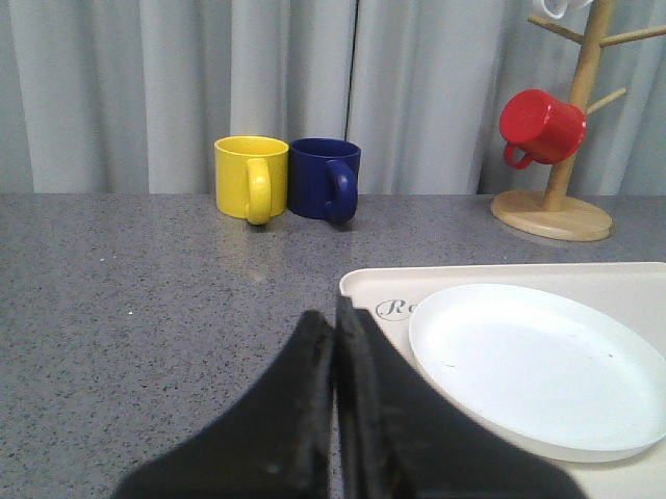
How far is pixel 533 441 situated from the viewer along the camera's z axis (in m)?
0.308

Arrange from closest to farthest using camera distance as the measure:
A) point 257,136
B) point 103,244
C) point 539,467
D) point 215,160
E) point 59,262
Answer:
point 539,467
point 59,262
point 103,244
point 215,160
point 257,136

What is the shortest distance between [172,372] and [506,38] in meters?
0.559

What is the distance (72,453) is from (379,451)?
0.938 ft

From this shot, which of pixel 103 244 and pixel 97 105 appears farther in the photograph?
pixel 97 105

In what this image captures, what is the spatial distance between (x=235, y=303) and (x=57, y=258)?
0.636ft

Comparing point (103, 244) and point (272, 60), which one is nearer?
point (103, 244)

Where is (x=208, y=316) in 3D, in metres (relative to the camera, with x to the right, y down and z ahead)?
(-0.104, 0.075, 0.422)

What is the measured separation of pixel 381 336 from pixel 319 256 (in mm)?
433

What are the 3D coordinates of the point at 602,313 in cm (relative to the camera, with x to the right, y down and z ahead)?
(22.1, 7.2, 42.5)

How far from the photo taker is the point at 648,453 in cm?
31.7

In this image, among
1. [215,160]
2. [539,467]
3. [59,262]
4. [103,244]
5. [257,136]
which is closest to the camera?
[539,467]

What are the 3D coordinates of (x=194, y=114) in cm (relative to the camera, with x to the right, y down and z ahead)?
(-17.7, -14.1, 64.7)

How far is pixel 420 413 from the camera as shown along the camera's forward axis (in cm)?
7.4

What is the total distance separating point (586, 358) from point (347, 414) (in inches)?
14.41

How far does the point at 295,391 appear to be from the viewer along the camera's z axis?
81 mm

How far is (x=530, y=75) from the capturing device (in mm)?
693

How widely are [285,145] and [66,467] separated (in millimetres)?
427

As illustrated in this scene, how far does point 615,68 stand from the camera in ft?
2.314

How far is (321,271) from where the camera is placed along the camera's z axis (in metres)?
0.506

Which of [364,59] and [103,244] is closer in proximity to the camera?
[103,244]

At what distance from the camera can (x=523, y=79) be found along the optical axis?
69.5 cm

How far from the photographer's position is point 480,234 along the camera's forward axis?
61.7 centimetres
